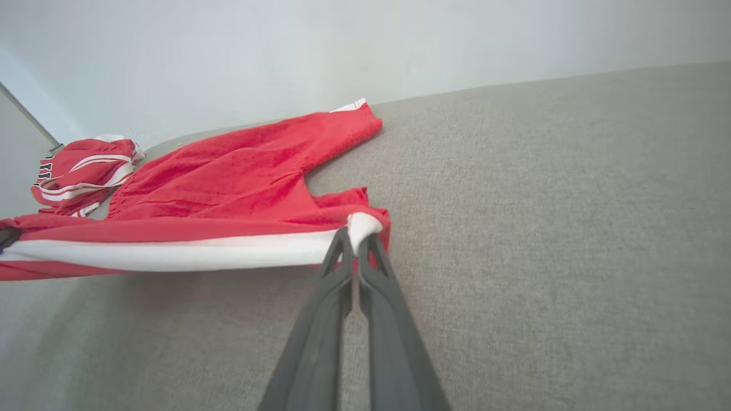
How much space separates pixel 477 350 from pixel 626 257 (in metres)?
0.10

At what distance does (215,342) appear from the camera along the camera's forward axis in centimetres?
18.4

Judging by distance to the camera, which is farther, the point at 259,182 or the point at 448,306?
the point at 259,182

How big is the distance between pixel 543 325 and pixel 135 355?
26.5 centimetres

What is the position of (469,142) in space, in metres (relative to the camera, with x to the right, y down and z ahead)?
(0.092, -0.078, 0.255)

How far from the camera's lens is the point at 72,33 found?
65.3 centimetres

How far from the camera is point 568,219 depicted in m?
0.17

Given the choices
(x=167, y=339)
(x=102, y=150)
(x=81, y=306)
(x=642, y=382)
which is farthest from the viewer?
(x=102, y=150)

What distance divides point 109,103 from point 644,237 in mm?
1157

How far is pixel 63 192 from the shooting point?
0.35m

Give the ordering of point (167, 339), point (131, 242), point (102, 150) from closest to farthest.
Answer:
point (131, 242), point (167, 339), point (102, 150)

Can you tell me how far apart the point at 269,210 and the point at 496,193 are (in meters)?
0.18

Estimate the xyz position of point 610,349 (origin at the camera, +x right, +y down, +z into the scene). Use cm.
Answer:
(11.0, 5.5, 12.3)

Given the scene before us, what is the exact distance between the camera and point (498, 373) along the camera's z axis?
0.13 metres

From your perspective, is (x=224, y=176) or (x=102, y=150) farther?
(x=102, y=150)

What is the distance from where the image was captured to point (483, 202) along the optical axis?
19.8 cm

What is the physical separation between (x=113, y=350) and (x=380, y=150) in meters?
0.28

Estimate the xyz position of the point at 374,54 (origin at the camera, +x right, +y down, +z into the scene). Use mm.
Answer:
(11, -327, 523)

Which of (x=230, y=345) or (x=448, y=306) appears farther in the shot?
(x=230, y=345)

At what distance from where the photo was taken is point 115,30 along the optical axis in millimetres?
624

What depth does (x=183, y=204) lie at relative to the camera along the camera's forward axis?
27.1 cm

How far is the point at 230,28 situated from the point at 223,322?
62.9 centimetres

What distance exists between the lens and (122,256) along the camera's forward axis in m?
0.16
